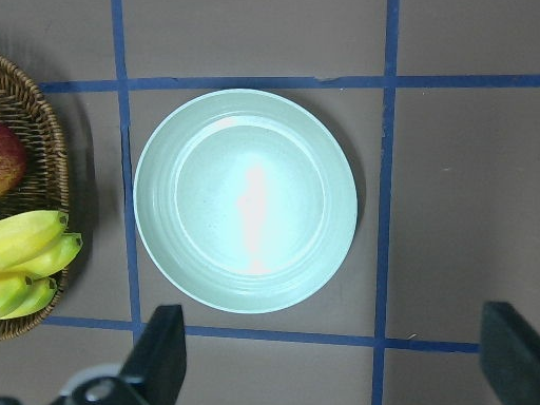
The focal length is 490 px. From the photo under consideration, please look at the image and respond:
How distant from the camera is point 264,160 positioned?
44.1 cm

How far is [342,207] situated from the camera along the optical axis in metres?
0.428

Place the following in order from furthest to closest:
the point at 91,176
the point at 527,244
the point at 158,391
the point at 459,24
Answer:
the point at 91,176 → the point at 527,244 → the point at 459,24 → the point at 158,391

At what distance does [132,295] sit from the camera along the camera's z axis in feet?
1.645

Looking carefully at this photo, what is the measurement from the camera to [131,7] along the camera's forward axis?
0.440 meters

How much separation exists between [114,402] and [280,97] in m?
0.339

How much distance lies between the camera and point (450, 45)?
39.5cm

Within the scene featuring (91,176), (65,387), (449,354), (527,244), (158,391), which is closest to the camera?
(158,391)

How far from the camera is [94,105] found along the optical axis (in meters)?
0.467

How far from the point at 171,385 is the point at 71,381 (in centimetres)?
46.8

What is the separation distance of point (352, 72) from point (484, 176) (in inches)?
5.65

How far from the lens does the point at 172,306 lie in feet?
0.469

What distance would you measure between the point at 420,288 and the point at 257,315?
156 millimetres

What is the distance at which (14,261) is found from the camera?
1.335 ft

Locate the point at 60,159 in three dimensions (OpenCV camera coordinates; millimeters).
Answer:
(-185, -38, 446)

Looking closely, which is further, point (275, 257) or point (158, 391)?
point (275, 257)

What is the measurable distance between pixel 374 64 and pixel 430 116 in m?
0.064

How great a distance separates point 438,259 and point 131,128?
305 millimetres

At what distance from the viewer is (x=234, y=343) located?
492mm

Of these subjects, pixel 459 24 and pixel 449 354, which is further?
pixel 449 354

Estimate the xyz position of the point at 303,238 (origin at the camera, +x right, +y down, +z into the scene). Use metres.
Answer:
(0.030, 0.033, 0.448)

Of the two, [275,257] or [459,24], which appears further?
[275,257]

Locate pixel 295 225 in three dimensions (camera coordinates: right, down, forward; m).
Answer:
(0.024, 0.021, 0.447)
